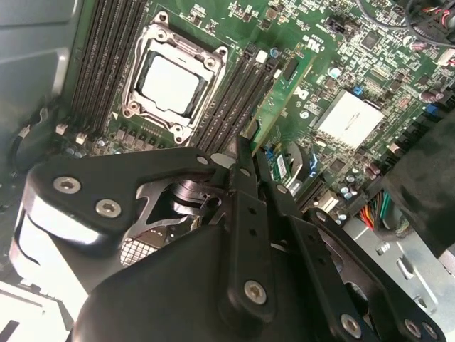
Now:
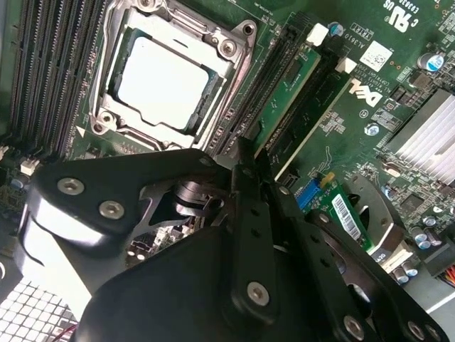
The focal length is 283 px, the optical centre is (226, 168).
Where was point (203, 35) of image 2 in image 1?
[195, 55]
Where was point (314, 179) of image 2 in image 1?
[270, 149]
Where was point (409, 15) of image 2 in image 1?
[319, 44]
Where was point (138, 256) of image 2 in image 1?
hidden
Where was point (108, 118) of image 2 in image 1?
[134, 106]
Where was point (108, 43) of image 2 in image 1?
[137, 59]
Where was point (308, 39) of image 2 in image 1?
[256, 59]
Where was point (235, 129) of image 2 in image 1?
[216, 114]
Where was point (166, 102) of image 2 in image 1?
[172, 96]
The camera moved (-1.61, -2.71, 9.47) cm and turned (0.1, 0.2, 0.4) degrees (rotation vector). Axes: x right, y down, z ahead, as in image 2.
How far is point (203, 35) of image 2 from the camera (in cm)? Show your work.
In image 1: (195, 55)
Lens distortion: small
Without the rotation = (195, 55) rotated by (-0.1, -0.2, -0.4) degrees = (193, 56)
Parallax in y = 56 − 35 = 21 px
Pixels from centre = 56 − 168 = -112 px
Depth = (focal length × move down − pixels from centre × move ahead) / parallax = (283 × (-2.71) − (-112) × 9.47) / 21 = (-766.93 − (-1060.64)) / 21 = 293.71 / 21 = 14.0 cm
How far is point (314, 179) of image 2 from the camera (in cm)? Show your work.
In image 1: (270, 149)
Lens distortion: small
Without the rotation = (270, 149) rotated by (-0.1, -0.2, -0.4) degrees = (269, 149)
Parallax in x = 269 − 314 = -45 px
Pixels from centre = 269 − 226 = 43 px
Depth = (focal length × move right − pixels from centre × move ahead) / parallax = (283 × (-1.61) − 43 × 9.47) / (-45) = (-455.63 − 407.21) / (-45) = -862.84 / (-45) = 19.2 cm
